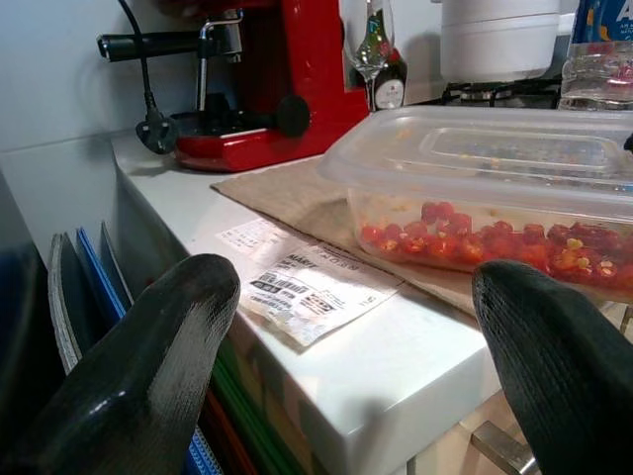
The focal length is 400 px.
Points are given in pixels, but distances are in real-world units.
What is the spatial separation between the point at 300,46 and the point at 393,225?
0.341 m

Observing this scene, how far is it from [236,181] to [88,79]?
12.26 inches

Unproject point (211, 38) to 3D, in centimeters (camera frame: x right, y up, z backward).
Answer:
(-12.2, 22.0, -44.0)

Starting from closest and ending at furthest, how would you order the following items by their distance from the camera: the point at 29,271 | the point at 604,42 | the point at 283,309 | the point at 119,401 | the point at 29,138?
the point at 119,401, the point at 283,309, the point at 604,42, the point at 29,271, the point at 29,138

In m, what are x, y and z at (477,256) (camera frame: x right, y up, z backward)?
(0.076, -0.009, -0.196)

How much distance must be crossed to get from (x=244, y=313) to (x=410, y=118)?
17.9 cm

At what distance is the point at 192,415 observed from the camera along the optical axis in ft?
0.252

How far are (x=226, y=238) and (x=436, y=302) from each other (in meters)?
0.160

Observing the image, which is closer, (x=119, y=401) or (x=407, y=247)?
(x=119, y=401)

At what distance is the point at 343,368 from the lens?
15.9 centimetres

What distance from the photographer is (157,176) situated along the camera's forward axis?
49.2cm

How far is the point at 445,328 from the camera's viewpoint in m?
0.176

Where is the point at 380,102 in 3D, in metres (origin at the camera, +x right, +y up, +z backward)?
(0.098, 0.226, -0.671)

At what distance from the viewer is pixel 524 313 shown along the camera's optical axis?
0.250 feet

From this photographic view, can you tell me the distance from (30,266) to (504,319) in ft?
1.631

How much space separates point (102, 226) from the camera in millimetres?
609

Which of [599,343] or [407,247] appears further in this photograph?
[407,247]

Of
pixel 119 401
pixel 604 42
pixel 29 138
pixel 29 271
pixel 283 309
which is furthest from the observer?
pixel 29 138

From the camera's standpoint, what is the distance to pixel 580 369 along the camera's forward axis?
61mm

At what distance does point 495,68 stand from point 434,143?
1.605ft

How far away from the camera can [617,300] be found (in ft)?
0.579

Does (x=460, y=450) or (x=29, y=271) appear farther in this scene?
(x=29, y=271)

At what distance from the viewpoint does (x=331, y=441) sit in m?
0.142
